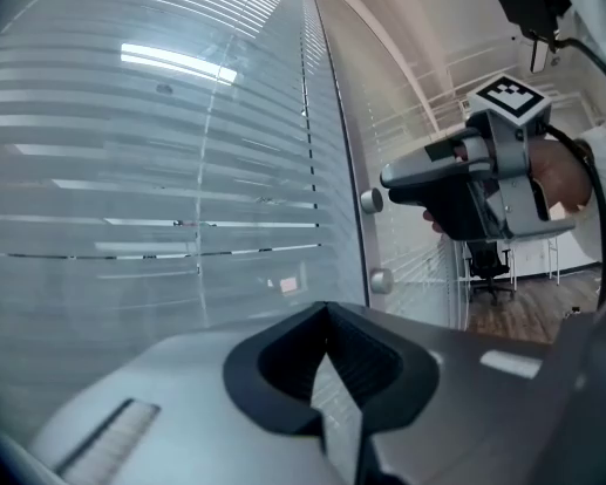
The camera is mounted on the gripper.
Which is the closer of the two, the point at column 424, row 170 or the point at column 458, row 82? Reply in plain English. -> It's the point at column 424, row 170.
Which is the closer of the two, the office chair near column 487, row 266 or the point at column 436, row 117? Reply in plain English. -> It's the office chair near column 487, row 266.
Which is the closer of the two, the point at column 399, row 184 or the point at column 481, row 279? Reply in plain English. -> It's the point at column 399, row 184.
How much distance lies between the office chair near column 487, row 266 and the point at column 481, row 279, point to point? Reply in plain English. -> Roughly 0.24 m.
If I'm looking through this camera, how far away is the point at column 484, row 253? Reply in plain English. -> 1.64 m.
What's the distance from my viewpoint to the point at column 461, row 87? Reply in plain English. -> Looks like 1.26 m.
